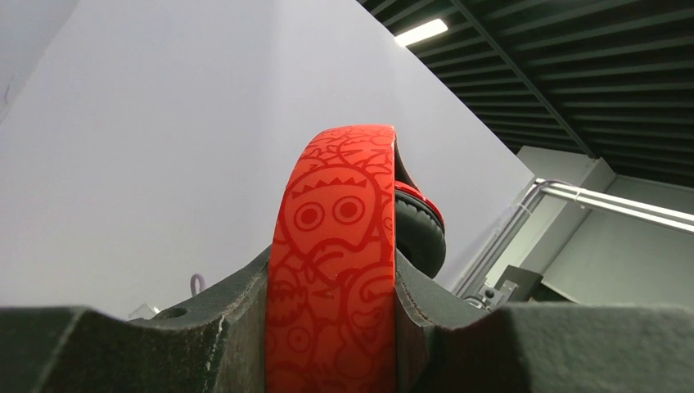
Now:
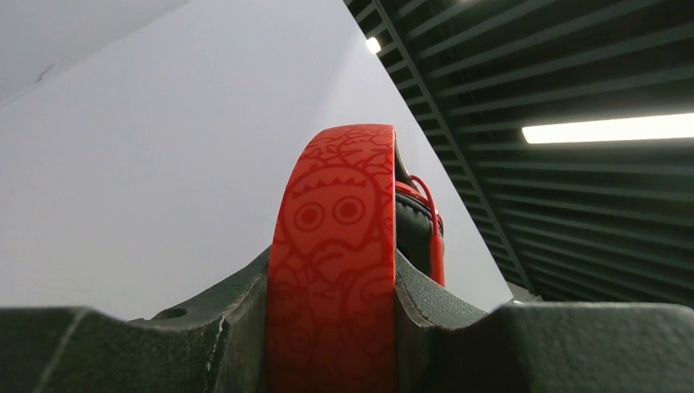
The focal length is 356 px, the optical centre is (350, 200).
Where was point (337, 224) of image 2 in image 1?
moved
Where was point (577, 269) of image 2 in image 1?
[638, 120]
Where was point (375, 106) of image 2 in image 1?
[327, 18]
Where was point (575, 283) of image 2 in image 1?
[639, 135]
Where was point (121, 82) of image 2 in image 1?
[76, 80]
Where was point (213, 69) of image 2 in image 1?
[151, 37]
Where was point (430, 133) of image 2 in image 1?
[443, 13]
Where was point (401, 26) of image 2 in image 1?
out of view
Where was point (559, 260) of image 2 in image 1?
[616, 115]
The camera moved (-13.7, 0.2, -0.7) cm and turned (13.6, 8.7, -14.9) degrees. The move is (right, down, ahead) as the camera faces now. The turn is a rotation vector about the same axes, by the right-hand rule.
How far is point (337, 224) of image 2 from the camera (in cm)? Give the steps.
Same point in image 1: it moved, so can't triangulate
Depth by eye ≈ 10.4 cm
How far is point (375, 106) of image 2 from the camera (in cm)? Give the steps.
Same point in image 1: (327, 18)
Lens distortion: small
Without the rotation = (327, 18) rotated by (-13.6, -8.7, 14.9) degrees = (311, 106)
Disparity in x = 311 − 375 = -64 px
Pixels from centre = 311 − 350 = -39 px
Depth = (focal length × move right − pixels from centre × move ahead) ÷ disparity = (356 × (-13.7) − (-39) × (-0.7)) ÷ (-64) = (-4877.2 − 27.3) ÷ (-64) = -4904.5 ÷ (-64) = 76.6 cm
